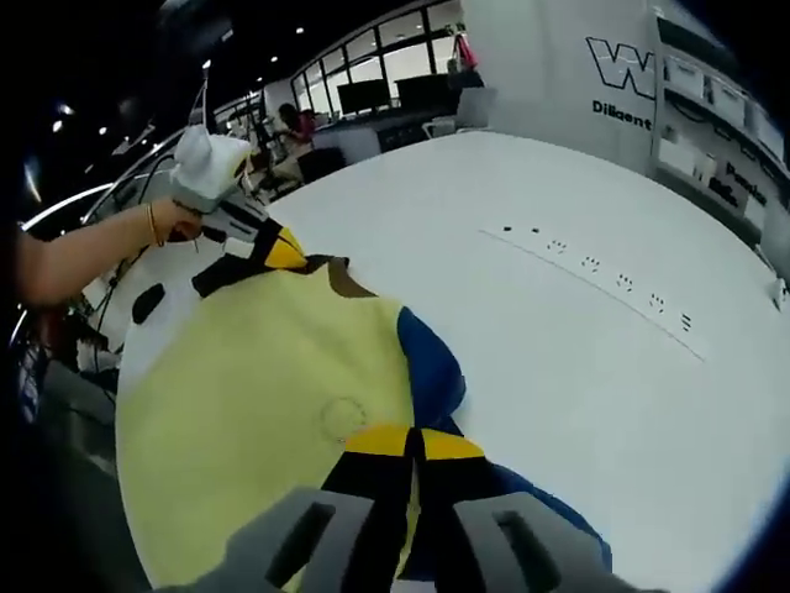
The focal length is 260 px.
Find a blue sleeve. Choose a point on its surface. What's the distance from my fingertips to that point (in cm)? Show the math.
Where the fingertips would meet: at (432, 416), depth ≈ 12.8 cm
Blue sleeve: at (435, 371), depth ≈ 13.9 cm
Forward = object depth − fingertip depth = 13.9 − 12.8 = 1.1 cm
Right of the fingertips ≈ 0.2 cm
Down from the fingertips ≈ -2.2 cm
Straight-line distance = √(forward² + right² + down²) = √(1.1² + 0.2² + (-2.2)²) = 2.5 cm
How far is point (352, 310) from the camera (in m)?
0.203
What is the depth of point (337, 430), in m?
0.145
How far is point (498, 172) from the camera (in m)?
0.420
